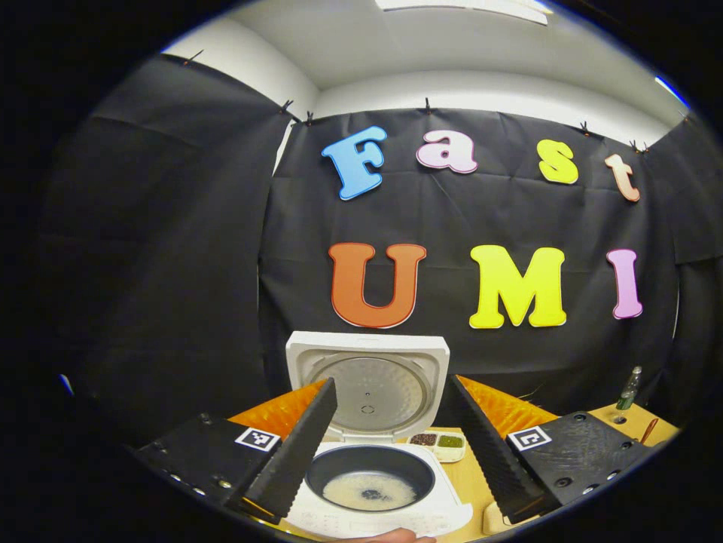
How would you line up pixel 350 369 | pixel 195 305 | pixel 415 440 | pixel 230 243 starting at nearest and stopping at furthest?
pixel 350 369, pixel 415 440, pixel 195 305, pixel 230 243

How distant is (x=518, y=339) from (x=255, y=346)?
91.4 centimetres

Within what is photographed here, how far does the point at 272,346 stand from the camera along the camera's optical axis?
800 mm

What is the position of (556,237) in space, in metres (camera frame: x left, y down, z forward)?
(-0.744, -0.158, 0.693)

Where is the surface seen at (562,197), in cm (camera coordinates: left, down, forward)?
(-80.3, -35.5, 68.1)

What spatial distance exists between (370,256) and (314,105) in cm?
109.5

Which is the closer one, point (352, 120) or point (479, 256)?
point (479, 256)

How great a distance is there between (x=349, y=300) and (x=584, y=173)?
4.024ft

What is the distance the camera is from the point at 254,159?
737 mm

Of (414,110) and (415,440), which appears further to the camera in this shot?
(414,110)

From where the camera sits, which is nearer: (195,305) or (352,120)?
(195,305)

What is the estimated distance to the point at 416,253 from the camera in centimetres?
79.7

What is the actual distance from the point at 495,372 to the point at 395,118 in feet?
4.226

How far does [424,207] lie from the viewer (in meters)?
0.823

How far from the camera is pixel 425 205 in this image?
823 millimetres

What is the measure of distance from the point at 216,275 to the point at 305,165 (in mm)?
637

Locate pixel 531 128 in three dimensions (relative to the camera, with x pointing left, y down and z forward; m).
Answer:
(-0.773, -0.804, 0.741)

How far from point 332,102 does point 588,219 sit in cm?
145.3

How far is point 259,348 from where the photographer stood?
2.451ft

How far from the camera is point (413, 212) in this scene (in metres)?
0.831

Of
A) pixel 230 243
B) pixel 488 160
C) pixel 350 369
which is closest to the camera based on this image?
pixel 350 369

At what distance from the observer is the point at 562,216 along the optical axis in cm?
68.7

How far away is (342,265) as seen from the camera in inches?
33.04
